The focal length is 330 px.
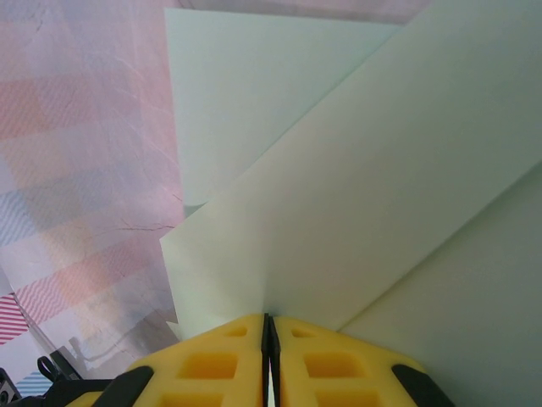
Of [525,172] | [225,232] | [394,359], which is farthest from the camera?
[225,232]

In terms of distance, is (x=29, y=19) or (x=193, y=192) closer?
(x=193, y=192)

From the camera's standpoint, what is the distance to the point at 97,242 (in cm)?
16.4

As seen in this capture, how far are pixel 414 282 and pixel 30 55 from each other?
15.9cm

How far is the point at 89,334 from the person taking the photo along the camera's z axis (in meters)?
0.267

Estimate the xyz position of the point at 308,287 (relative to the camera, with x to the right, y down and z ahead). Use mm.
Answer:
(10, 19, 76)

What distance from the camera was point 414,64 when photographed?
0.045m

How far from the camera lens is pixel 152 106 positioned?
90 mm

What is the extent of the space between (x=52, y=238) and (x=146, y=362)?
206 mm

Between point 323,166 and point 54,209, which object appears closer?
point 323,166

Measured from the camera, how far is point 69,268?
0.228 m

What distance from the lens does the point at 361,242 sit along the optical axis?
0.062 metres

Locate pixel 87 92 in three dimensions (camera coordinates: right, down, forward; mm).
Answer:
(-61, -38, 112)

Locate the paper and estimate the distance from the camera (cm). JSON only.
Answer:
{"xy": [381, 186], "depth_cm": 5.5}

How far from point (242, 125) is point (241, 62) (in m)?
0.013

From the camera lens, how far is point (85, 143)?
130 mm

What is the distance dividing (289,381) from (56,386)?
130 millimetres

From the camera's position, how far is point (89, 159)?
133 mm
